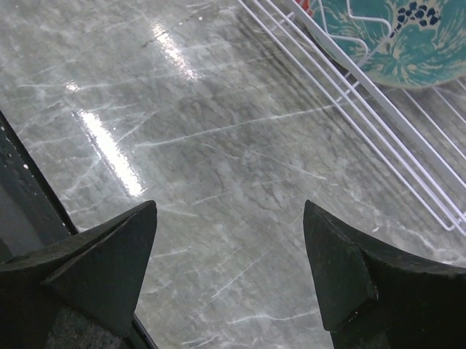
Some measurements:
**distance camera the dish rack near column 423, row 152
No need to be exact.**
Around 345 mm.

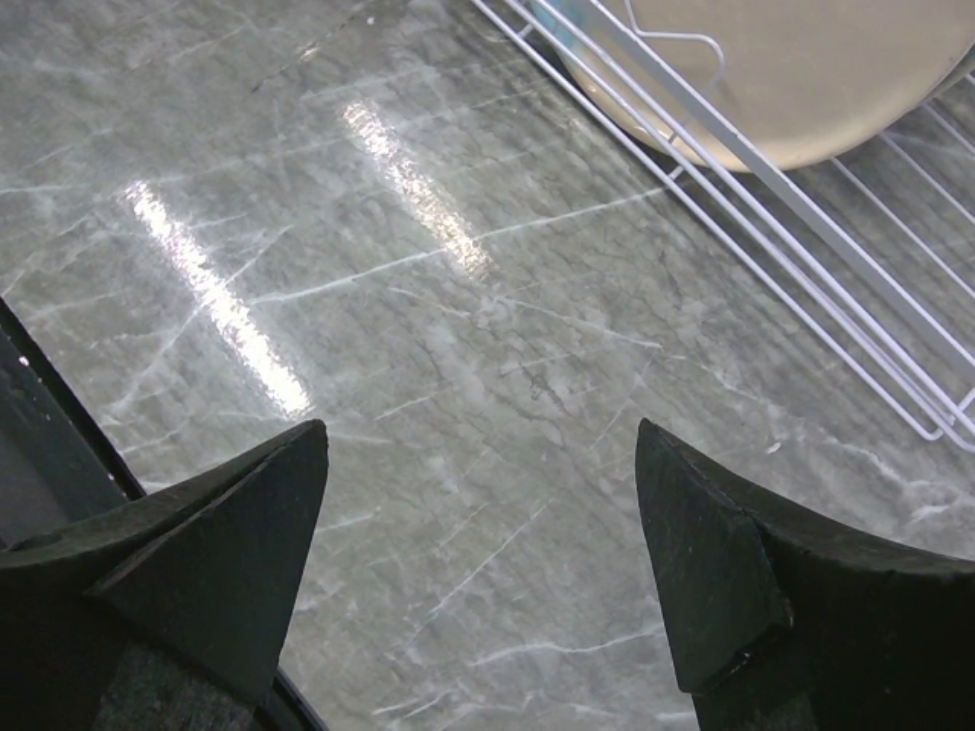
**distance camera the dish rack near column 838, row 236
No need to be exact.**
Around 333 mm.

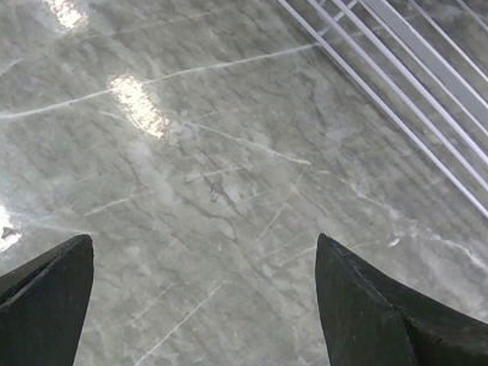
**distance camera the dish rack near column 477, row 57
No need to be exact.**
Around 367 mm.

